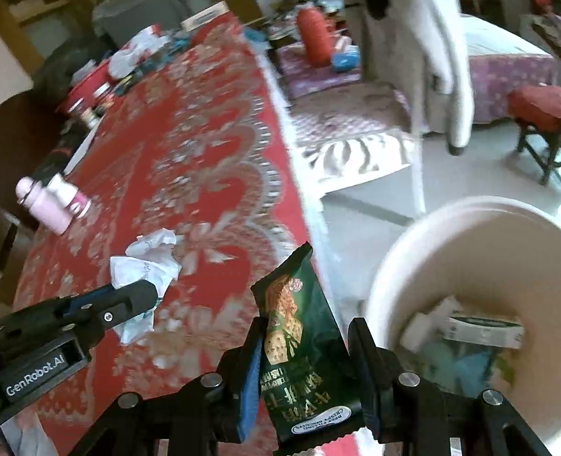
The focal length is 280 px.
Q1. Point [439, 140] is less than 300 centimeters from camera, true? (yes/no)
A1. yes

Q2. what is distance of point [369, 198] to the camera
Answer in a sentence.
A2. The camera is separated from point [369, 198] by 116.9 centimeters.

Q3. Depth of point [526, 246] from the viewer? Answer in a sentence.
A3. The depth of point [526, 246] is 23.3 centimeters.

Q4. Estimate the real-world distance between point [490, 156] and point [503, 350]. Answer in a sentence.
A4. Measured point to point, point [490, 156] and point [503, 350] are 114.6 centimeters apart.

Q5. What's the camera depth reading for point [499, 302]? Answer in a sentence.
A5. Along the camera's viewing axis, point [499, 302] is 32.5 centimeters out.

